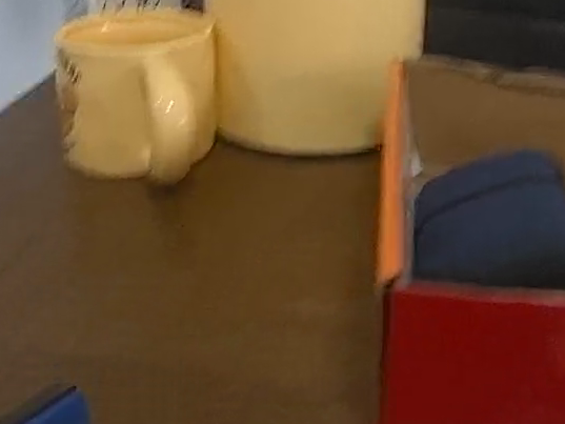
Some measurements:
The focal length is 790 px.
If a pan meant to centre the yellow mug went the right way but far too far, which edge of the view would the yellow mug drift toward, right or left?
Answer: Right.
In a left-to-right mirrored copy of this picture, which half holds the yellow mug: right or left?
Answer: Right.
